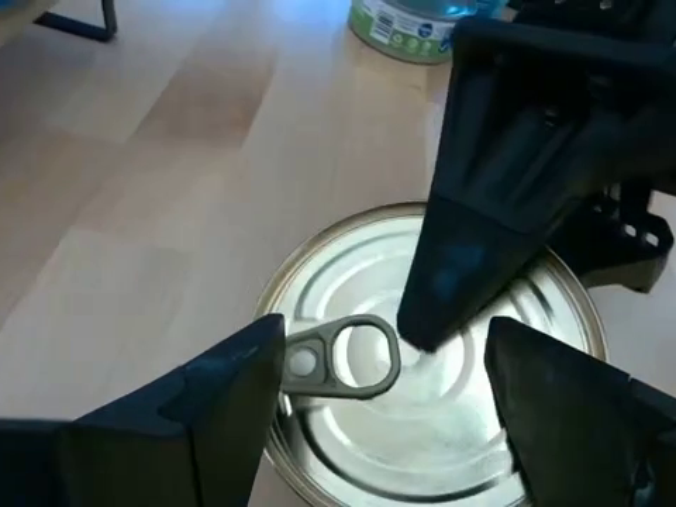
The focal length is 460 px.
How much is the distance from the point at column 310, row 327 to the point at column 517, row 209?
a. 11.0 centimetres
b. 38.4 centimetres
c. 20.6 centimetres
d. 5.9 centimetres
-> d
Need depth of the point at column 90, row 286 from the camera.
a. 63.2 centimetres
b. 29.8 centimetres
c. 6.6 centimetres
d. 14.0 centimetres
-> d
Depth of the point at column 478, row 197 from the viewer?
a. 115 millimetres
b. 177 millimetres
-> a
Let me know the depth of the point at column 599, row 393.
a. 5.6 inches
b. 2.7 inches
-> b
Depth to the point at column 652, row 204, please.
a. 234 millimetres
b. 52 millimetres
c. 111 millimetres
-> a
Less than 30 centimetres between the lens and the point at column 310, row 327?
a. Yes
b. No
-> a
